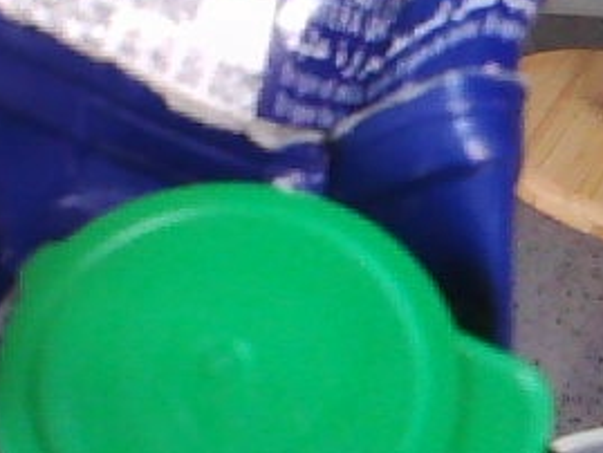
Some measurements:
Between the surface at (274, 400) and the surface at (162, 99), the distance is 24 millimetres.
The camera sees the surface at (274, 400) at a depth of 70 millimetres.
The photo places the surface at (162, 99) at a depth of 80 millimetres.
